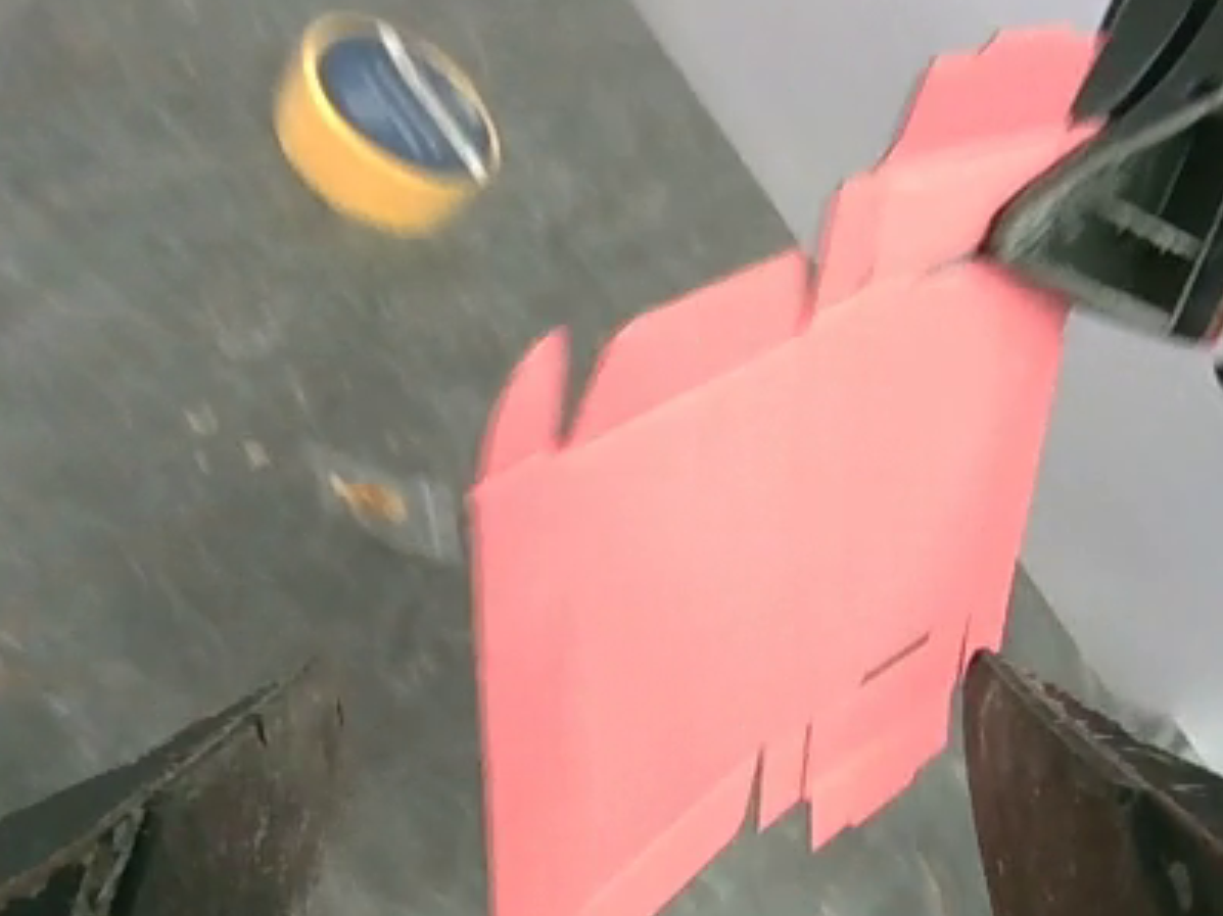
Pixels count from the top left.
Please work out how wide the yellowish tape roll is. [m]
About 0.104m.
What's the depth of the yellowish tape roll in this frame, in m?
About 0.557m.
